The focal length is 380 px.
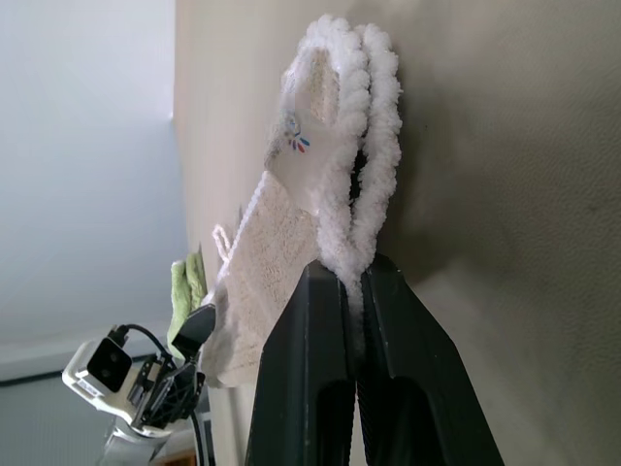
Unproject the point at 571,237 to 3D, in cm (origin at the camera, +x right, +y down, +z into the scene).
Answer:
(4.7, 0.1, 6.7)

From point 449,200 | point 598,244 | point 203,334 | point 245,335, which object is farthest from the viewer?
point 203,334

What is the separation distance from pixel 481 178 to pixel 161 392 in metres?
0.32

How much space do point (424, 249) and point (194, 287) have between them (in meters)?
0.51

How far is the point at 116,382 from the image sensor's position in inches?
13.62

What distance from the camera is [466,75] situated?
82 millimetres

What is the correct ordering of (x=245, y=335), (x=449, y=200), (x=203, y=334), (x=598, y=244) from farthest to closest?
1. (x=203, y=334)
2. (x=245, y=335)
3. (x=449, y=200)
4. (x=598, y=244)

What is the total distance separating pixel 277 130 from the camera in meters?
0.12

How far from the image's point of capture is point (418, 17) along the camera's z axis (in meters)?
0.09

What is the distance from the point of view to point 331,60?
0.365 feet

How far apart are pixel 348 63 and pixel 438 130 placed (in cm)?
2.9

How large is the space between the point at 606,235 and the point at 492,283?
0.98 inches

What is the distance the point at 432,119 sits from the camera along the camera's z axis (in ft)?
0.30

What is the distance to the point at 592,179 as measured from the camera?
0.06 meters

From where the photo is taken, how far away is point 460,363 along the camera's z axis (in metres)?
0.06

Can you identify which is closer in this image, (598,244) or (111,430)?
(598,244)

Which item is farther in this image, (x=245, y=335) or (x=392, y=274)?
(x=245, y=335)

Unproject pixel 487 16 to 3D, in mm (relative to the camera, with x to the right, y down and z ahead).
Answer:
(37, -44, 77)

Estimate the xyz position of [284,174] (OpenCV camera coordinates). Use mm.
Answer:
(-6, -17, 113)

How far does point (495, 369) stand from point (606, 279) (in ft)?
0.11

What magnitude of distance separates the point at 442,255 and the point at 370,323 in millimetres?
34

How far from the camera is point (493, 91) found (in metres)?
0.08

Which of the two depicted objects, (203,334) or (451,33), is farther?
(203,334)
